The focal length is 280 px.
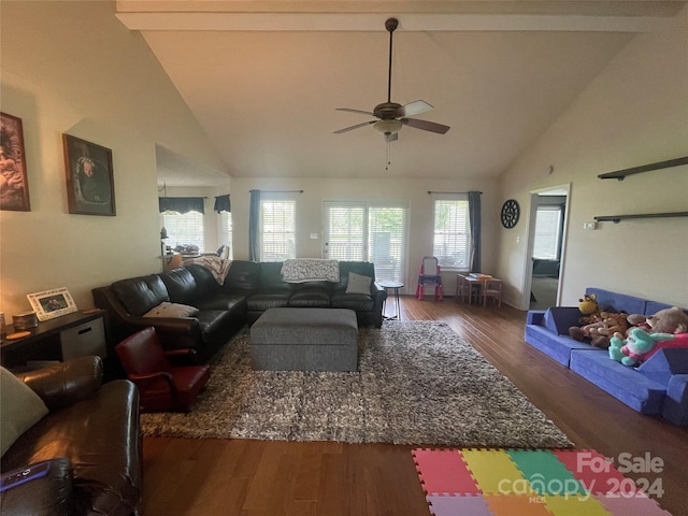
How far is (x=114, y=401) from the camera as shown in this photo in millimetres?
1482

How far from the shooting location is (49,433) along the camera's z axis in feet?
4.29

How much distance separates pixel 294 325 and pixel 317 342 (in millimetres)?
290

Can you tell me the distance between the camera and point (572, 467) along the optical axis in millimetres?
1760

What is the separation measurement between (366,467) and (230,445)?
2.99ft

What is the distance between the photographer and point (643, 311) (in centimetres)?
297

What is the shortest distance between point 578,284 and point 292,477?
434 centimetres

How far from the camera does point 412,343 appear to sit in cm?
355

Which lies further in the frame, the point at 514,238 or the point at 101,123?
the point at 514,238

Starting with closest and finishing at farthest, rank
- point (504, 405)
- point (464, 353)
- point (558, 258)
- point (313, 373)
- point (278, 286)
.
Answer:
point (504, 405), point (313, 373), point (464, 353), point (278, 286), point (558, 258)

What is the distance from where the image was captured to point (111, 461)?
119 centimetres

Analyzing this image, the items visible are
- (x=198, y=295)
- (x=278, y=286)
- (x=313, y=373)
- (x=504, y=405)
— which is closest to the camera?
(x=504, y=405)

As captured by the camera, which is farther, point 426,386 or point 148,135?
point 148,135

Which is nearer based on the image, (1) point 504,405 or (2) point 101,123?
(1) point 504,405

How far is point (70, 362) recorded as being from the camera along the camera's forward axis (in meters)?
1.60

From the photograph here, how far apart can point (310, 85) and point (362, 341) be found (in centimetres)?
347

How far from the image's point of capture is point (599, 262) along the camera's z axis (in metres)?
3.62

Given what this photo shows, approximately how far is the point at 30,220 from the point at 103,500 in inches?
88.6

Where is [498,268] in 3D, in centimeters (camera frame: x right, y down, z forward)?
(333, 22, 611)

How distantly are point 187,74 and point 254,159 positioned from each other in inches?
73.9

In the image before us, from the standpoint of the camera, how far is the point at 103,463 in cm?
118

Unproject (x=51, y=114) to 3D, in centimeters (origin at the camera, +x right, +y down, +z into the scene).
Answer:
(-243, -119, 234)

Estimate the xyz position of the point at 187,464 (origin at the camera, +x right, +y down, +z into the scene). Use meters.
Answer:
(-0.97, 1.28, 1.75)
